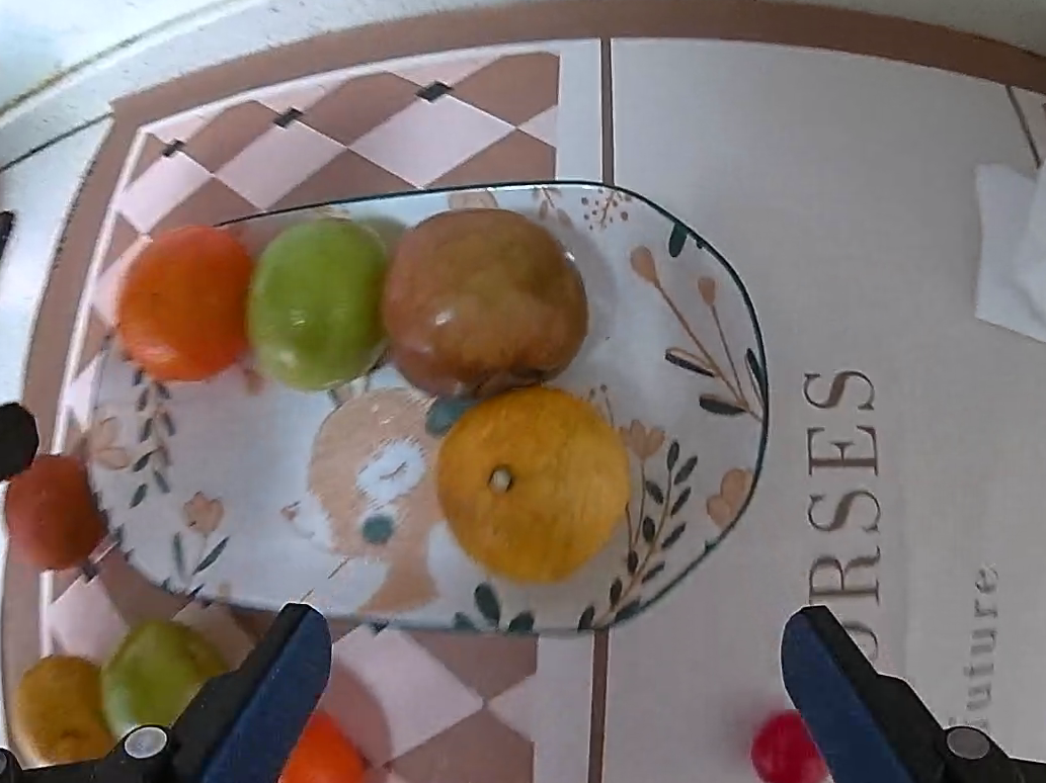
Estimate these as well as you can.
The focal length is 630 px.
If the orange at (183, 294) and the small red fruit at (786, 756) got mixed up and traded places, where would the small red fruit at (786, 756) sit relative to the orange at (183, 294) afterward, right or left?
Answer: Left.
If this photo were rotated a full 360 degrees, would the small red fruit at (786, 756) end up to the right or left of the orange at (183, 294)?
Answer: Right.
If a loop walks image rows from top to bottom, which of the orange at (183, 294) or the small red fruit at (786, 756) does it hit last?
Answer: The small red fruit.
